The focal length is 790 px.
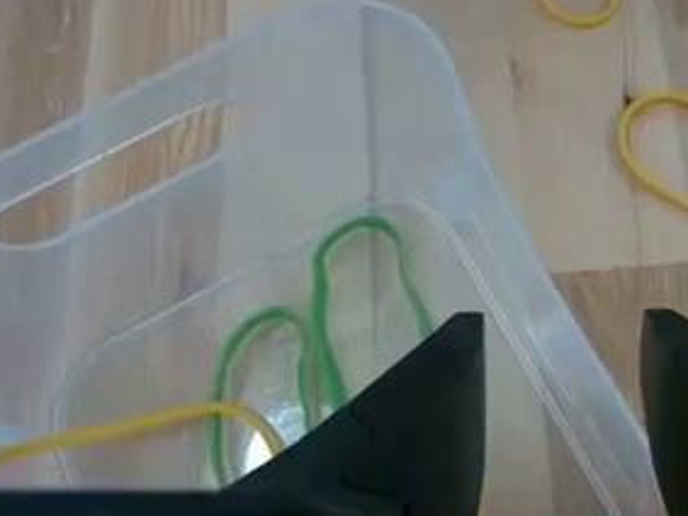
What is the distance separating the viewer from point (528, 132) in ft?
0.734

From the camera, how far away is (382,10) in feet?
0.806

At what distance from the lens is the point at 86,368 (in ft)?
0.763

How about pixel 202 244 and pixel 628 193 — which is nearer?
pixel 628 193

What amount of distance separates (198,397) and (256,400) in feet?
0.052

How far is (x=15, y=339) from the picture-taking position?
0.240 metres

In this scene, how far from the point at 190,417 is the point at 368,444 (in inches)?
6.30

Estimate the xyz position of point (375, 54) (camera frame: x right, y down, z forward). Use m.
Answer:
(0.010, -0.062, 0.241)

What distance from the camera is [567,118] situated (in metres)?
0.222

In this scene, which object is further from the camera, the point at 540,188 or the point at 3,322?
the point at 3,322

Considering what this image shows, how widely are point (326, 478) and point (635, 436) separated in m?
0.153

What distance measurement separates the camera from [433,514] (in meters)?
0.065

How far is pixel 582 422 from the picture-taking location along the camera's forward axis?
0.651 ft

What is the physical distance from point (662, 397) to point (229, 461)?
146 mm

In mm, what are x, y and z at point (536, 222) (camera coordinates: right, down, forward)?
(54, -10, 216)

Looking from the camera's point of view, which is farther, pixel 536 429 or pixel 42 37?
pixel 42 37

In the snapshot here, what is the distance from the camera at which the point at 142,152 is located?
249mm

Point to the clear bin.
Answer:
(205, 227)
